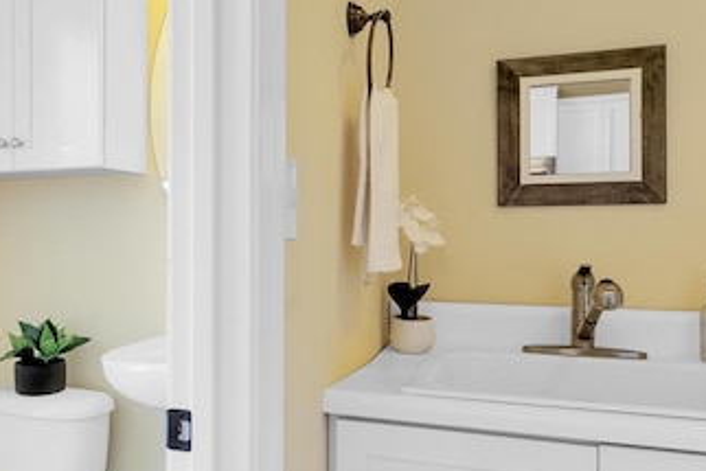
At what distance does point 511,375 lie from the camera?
186 centimetres

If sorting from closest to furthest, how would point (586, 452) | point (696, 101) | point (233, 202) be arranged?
point (233, 202)
point (586, 452)
point (696, 101)

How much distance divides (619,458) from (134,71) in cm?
157

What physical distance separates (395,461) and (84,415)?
1076 mm

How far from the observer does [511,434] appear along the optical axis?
135 centimetres

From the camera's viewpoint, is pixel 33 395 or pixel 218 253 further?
pixel 33 395

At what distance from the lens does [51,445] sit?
203 centimetres

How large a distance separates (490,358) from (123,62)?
127cm

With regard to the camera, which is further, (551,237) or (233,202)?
(551,237)

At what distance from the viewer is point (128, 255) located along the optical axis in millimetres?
2223

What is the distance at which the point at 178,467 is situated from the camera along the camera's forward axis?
3.49 feet

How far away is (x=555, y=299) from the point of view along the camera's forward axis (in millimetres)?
1991

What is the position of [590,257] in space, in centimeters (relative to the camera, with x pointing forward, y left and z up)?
(198, -57, -5)

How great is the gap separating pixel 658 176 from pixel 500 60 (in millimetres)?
470

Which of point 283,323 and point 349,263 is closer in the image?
point 283,323

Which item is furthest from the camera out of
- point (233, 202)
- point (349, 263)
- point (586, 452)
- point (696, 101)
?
point (696, 101)

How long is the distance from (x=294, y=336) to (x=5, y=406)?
1267 millimetres

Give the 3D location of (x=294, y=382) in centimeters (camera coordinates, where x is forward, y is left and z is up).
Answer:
(125, 10, -24)

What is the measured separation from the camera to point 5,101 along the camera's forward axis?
6.80ft

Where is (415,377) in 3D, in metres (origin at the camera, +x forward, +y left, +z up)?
(1.56, -0.12, -0.29)

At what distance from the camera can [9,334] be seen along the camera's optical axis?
2317mm

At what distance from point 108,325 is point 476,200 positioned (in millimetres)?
1149

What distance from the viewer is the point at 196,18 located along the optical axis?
1.04 metres
